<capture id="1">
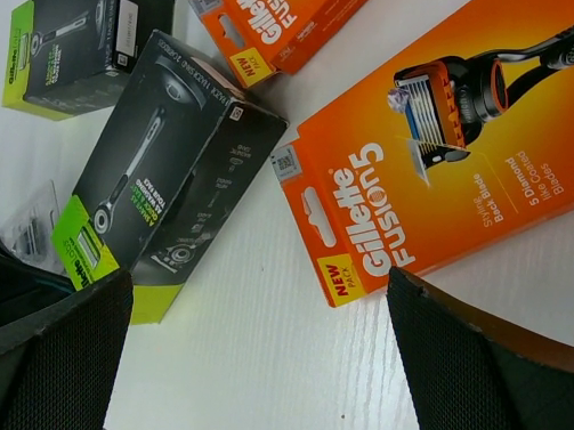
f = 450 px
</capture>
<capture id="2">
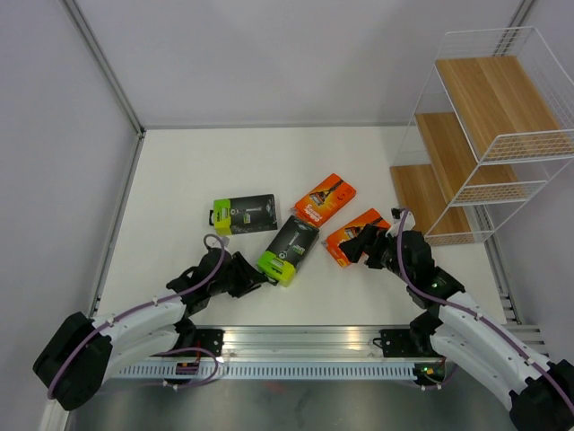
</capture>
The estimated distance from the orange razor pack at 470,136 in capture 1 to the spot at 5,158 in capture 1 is 21 inches.
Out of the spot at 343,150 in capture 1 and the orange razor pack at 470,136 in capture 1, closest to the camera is the orange razor pack at 470,136 in capture 1.
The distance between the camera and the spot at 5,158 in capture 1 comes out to 20 inches.
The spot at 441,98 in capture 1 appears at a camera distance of 8 inches.
